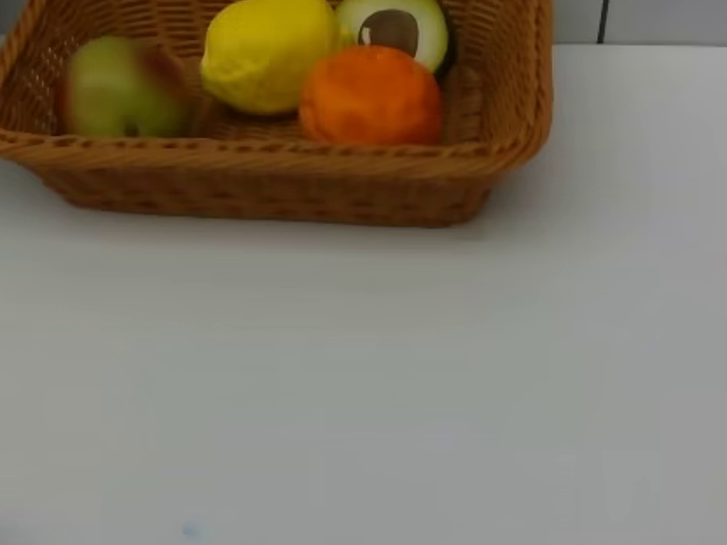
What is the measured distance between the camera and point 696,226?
552 mm

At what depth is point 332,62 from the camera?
21.59 inches

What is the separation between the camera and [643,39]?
66.9cm

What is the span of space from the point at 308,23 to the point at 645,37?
22.5 cm

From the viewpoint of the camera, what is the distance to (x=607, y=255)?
538 mm

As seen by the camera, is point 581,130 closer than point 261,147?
No

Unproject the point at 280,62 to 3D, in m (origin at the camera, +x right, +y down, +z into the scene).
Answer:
(-0.045, -0.113, 0.570)

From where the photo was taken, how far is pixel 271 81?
57.6cm

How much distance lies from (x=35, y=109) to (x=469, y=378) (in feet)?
0.93

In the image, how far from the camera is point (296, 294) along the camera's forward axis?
1.725ft

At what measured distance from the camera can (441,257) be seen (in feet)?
1.78

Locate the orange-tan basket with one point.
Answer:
[263,182]

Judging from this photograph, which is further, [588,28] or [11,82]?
[588,28]

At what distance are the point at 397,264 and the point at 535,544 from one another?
17.2cm

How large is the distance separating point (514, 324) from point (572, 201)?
0.316ft

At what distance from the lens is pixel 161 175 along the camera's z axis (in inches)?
20.88

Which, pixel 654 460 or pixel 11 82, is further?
pixel 11 82

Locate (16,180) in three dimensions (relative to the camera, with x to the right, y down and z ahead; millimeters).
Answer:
(-197, -52, 598)
